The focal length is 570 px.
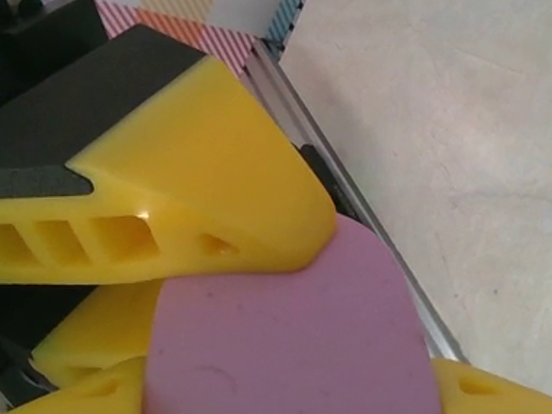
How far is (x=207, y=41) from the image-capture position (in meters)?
0.729

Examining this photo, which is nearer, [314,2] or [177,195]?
[177,195]

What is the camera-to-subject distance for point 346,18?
0.574 metres

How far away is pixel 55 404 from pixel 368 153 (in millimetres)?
473

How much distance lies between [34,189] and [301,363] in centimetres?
4.7

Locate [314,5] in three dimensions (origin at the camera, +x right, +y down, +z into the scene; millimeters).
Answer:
(43, -226, 628)

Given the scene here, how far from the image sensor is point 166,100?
9.2 centimetres

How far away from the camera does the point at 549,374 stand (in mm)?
357

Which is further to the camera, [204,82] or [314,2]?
[314,2]

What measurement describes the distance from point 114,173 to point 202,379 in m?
0.031

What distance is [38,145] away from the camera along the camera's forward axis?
0.088m

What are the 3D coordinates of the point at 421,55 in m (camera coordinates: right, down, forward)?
(0.123, -0.127, 0.473)

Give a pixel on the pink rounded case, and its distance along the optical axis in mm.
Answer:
(283,388), 74 mm

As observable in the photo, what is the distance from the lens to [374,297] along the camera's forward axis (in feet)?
0.276

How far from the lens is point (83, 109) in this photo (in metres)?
0.095

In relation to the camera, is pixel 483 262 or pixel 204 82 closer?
pixel 204 82

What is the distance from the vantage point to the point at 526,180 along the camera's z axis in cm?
37.8
